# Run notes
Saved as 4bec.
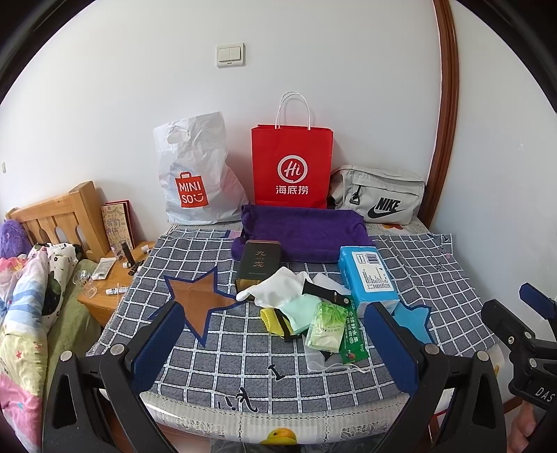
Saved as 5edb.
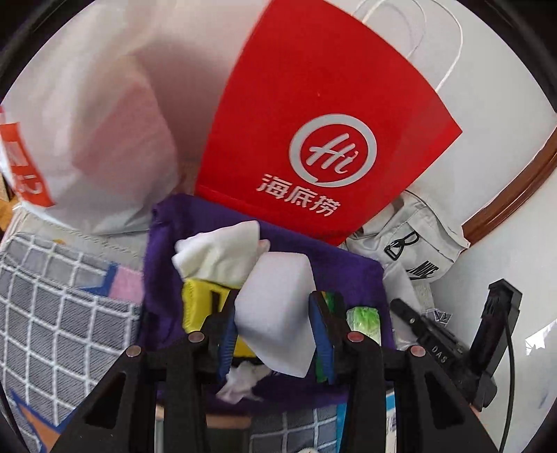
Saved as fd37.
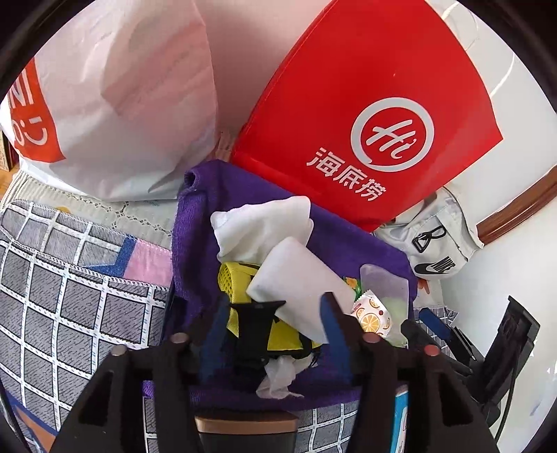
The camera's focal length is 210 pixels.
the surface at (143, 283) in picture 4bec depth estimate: 41.8 cm.
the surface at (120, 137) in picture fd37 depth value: 8.7 cm.
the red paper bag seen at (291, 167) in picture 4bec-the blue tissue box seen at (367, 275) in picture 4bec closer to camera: The blue tissue box.
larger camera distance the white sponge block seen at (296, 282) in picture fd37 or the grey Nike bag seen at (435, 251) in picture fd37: The grey Nike bag.
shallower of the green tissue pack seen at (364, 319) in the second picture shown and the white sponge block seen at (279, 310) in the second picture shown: The white sponge block.
